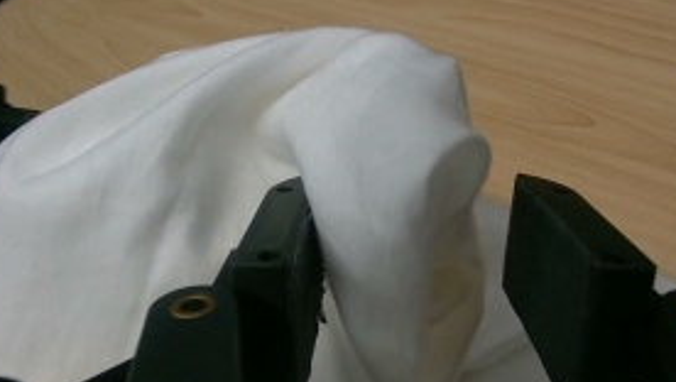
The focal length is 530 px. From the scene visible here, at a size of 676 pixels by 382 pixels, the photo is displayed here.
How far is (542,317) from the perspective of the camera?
3.32 inches

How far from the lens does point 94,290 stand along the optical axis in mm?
116

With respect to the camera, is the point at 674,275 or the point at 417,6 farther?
the point at 417,6

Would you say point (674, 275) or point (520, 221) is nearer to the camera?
point (520, 221)

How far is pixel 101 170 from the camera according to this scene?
12.0 cm

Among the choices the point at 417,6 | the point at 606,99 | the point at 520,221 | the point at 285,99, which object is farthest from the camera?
the point at 417,6

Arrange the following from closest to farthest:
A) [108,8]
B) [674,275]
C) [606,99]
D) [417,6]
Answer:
[674,275] < [606,99] < [417,6] < [108,8]

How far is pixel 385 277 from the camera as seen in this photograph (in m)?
0.09

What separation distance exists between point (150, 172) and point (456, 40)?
21.4cm

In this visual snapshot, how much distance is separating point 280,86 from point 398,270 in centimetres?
5.5

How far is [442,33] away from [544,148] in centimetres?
10.2

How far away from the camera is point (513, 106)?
0.809 ft

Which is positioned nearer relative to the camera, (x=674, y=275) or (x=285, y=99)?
(x=285, y=99)

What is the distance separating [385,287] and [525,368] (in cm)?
10.5

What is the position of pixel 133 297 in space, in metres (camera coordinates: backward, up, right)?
(-0.114, -0.023, -0.043)

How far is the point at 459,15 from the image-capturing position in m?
0.30

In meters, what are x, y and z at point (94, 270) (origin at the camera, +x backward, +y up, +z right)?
(-0.117, -0.017, -0.052)

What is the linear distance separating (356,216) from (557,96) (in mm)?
188

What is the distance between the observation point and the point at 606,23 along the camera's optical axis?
26.3 cm

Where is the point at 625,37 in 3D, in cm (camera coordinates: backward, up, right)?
(-25.3, 7.5, 14.1)

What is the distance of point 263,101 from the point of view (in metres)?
0.12

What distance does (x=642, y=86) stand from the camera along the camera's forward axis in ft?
0.76

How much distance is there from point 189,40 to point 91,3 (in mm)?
139
